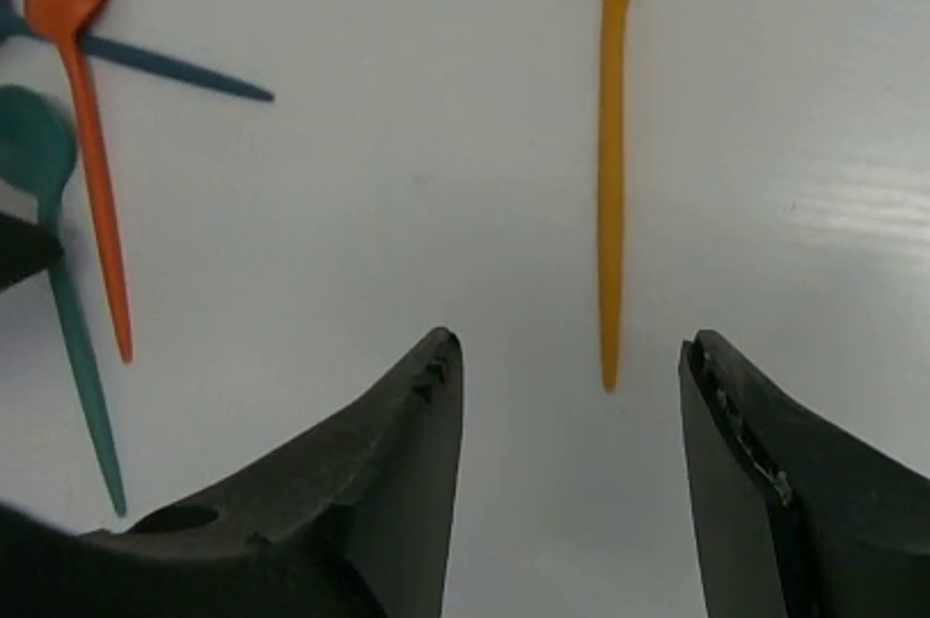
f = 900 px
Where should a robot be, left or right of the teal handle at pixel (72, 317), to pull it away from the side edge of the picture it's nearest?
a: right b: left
a

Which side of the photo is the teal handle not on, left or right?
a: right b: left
a

